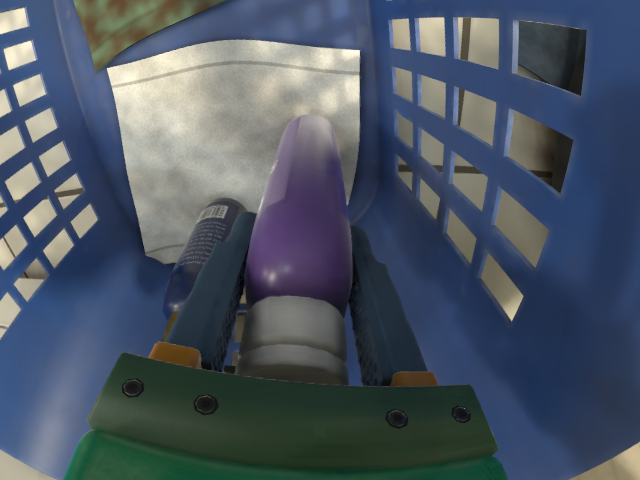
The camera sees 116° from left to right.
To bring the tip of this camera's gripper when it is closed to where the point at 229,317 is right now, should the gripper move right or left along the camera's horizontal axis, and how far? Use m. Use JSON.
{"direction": "left", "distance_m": 0.018}

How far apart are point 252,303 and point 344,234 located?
43 millimetres

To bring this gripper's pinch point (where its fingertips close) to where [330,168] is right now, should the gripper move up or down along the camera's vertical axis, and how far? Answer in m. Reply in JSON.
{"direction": "up", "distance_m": 0.031}

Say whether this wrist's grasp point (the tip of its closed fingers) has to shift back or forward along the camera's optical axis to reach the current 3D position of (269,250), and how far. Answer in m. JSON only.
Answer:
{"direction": "back", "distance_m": 0.063}

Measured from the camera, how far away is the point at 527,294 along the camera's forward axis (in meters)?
0.109

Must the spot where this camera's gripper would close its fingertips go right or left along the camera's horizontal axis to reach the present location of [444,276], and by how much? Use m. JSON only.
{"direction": "right", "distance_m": 0.089}

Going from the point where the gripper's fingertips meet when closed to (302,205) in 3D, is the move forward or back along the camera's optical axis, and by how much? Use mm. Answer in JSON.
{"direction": "back", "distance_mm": 52}

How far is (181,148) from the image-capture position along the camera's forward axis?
0.259 m

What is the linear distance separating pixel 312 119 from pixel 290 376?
0.173 m

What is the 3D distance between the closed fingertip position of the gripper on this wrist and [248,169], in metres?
0.134

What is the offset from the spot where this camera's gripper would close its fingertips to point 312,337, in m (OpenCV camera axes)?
(0.008, 0.033, -0.076)

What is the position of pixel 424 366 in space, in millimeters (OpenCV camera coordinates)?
(30, 36, 82)

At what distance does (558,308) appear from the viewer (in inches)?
3.56

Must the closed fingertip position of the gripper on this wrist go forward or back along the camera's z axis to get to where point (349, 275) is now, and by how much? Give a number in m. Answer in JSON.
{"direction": "back", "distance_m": 0.053}

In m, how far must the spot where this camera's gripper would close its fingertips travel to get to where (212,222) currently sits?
0.116

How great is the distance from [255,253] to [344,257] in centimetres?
3.1

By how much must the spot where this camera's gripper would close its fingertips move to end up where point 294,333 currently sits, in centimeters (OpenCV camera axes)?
(0.2, 3.1, -7.7)

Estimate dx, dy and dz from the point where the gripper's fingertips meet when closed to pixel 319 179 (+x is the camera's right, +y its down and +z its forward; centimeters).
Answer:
(1.0, -2.3, -3.2)

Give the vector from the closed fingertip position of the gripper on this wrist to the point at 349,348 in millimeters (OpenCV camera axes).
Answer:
(34, 91, 76)

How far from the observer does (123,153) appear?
0.857 ft
